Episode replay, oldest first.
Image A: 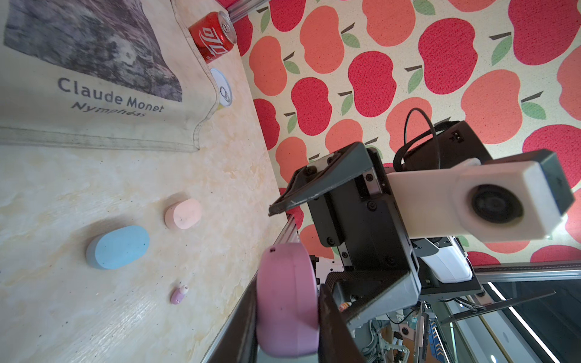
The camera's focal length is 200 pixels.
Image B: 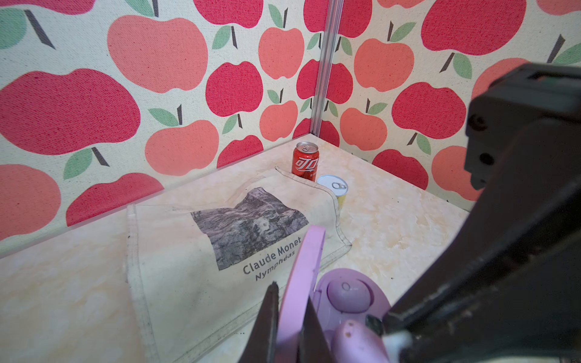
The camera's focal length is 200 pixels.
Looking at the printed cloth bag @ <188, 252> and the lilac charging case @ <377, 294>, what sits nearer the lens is the lilac charging case.
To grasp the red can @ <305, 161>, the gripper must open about six centimetres.
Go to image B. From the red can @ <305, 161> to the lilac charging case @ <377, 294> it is thirty-nine centimetres.
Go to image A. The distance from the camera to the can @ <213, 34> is thirty-eight centimetres.
